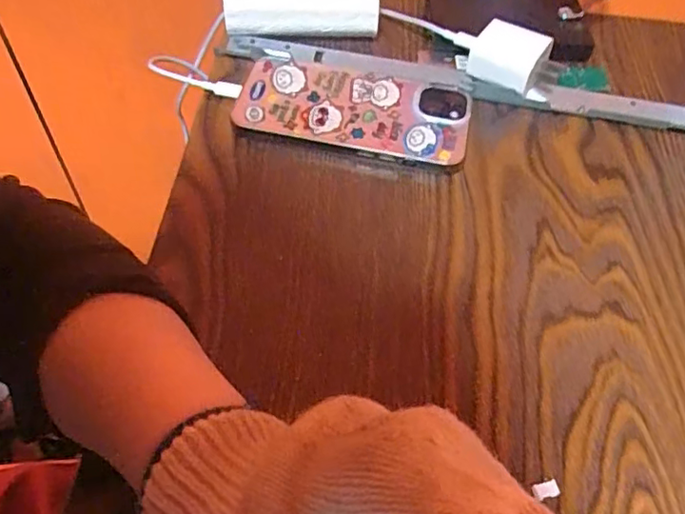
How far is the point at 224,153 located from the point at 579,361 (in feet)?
0.739

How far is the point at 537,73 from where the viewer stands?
38.5 centimetres

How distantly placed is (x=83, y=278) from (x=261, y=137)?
14.2 centimetres

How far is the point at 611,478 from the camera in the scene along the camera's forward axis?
0.257 m

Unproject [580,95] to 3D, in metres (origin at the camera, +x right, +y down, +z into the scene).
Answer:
(0.156, -0.105, 0.390)

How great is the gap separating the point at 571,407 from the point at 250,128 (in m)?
0.236

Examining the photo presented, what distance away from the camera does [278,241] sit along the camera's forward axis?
12.58 inches

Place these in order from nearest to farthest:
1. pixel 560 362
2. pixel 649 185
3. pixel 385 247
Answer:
pixel 560 362, pixel 385 247, pixel 649 185

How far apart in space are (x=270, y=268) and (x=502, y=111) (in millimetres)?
189

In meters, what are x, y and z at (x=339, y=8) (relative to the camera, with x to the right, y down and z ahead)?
(-0.002, -0.159, 0.387)

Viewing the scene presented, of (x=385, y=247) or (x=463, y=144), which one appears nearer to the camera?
(x=385, y=247)

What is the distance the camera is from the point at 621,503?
0.252 meters

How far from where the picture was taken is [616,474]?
25.8 cm

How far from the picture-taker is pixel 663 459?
26.3 centimetres

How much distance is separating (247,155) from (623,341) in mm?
228

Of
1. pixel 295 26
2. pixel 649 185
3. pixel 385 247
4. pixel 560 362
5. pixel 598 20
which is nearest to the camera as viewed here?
pixel 560 362

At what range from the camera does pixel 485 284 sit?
0.311 meters

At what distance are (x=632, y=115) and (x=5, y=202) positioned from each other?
360 millimetres

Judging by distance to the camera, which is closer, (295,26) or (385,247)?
(385,247)

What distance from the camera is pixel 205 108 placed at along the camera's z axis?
14.55 inches

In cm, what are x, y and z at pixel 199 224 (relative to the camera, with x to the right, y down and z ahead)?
(-7.7, -1.8, 32.2)

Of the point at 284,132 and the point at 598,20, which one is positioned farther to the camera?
the point at 598,20

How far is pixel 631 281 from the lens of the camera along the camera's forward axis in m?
0.316
